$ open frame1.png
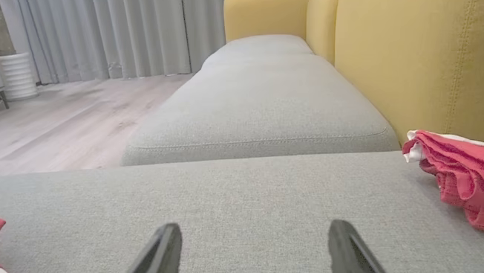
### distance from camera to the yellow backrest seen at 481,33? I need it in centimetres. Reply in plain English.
The yellow backrest seen at 481,33 appears at a camera distance of 55.8 centimeters.

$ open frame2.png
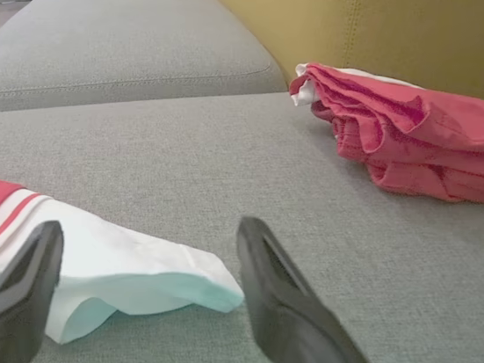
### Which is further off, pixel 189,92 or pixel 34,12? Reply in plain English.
Of pixel 189,92 and pixel 34,12, the one with the larger depth is pixel 34,12.

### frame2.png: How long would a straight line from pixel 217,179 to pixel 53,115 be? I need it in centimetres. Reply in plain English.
From pixel 217,179 to pixel 53,115 it is 20.3 centimeters.

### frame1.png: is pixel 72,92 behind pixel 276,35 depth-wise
yes

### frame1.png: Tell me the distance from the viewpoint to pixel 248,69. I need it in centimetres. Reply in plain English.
The estimated depth of pixel 248,69 from the camera is 125.1 centimeters.

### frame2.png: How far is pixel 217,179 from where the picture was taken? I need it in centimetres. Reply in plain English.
The range from the camera to pixel 217,179 is 29.9 centimeters.

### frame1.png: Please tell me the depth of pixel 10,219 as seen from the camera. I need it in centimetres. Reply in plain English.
The range from the camera to pixel 10,219 is 36.9 centimeters.

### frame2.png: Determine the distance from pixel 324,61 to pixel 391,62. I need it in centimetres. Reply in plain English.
The straight-line distance between pixel 324,61 and pixel 391,62 is 8.5 centimeters.

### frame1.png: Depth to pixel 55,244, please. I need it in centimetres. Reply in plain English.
The depth of pixel 55,244 is 31.2 centimeters.

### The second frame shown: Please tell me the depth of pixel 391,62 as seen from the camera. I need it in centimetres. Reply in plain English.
Judging by eye, pixel 391,62 is 62.9 centimeters from the camera.

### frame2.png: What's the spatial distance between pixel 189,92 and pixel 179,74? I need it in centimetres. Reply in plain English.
Between pixel 189,92 and pixel 179,74, the distance is 3.1 centimeters.

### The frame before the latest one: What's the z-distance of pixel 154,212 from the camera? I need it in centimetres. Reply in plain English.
Pixel 154,212 sits 34.9 centimeters from the camera.

